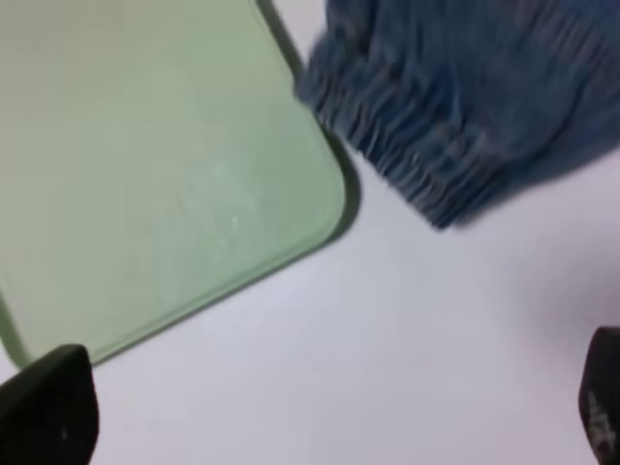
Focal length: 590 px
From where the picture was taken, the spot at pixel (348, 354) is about 0.313 meters away.
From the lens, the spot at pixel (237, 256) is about 0.327 meters away.
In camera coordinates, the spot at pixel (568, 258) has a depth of 0.279 meters.
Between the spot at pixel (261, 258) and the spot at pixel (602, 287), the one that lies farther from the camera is the spot at pixel (261, 258).
